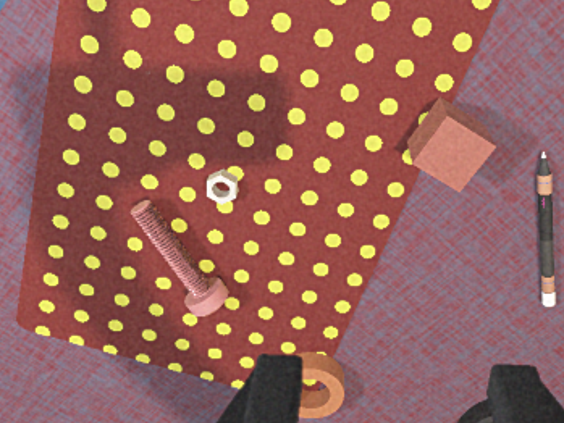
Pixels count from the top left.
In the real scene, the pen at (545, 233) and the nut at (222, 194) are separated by 22.7 cm, point to point.
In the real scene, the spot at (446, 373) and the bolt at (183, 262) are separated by 23.3 cm, point to point.
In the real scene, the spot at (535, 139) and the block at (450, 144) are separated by 7.4 cm, point to point.
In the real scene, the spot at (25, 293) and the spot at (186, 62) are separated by 23.1 cm, point to point.
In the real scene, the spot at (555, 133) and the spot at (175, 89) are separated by 24.9 cm, point to point.
